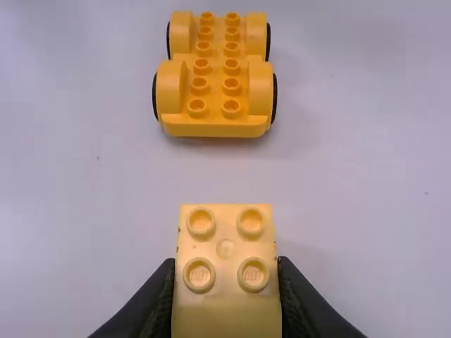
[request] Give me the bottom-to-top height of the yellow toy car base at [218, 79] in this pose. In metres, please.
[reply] 0.033 m
